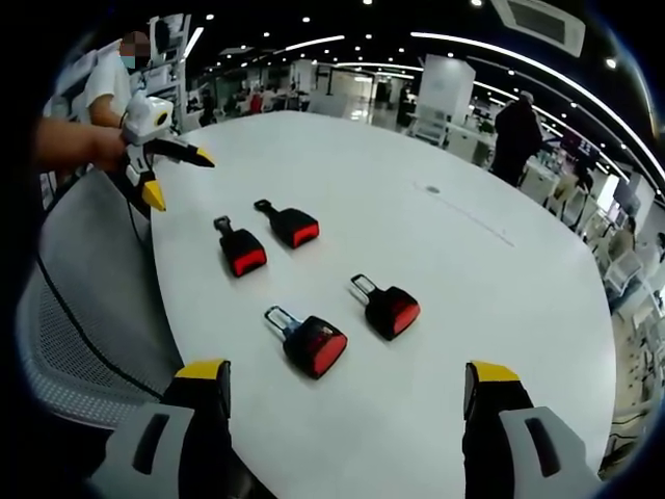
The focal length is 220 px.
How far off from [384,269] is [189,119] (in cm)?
524.3

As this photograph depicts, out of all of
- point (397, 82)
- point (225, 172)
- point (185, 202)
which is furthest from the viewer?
point (397, 82)

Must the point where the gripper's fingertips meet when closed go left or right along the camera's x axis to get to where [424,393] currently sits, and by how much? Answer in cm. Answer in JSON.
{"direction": "right", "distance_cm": 8.4}

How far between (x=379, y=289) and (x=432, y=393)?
137 millimetres

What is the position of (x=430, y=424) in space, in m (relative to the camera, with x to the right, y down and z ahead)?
(0.091, 0.167, 0.160)

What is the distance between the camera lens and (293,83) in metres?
4.001

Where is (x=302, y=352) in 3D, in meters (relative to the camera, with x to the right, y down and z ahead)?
(-0.034, 0.087, 0.188)

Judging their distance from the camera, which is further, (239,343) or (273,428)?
(239,343)

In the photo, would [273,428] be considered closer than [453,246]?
Yes

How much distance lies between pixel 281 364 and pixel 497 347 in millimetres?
272

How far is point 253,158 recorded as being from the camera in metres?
0.593

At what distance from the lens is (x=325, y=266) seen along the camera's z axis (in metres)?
0.301

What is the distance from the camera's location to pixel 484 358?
213 mm

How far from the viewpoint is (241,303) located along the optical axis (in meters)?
0.246

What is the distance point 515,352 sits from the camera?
21.5 cm

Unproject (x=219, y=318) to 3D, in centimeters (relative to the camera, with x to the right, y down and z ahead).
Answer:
(-14.1, 7.1, 22.6)

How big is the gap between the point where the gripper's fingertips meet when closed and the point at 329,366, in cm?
8.3

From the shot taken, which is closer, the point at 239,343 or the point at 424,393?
the point at 424,393

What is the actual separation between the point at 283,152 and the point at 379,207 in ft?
1.370

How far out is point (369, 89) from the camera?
14.284ft

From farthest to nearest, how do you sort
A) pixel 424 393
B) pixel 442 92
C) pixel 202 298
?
pixel 442 92 > pixel 202 298 > pixel 424 393

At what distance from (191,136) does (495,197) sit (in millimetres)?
1501

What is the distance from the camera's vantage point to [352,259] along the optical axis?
317 millimetres

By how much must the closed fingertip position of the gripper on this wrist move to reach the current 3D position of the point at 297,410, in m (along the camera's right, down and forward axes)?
(-0.043, 0.080, 0.043)

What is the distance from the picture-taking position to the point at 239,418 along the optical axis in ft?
0.497

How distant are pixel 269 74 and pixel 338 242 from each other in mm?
5952

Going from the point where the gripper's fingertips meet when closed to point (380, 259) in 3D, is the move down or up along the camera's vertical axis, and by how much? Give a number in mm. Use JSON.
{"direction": "up", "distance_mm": 60}
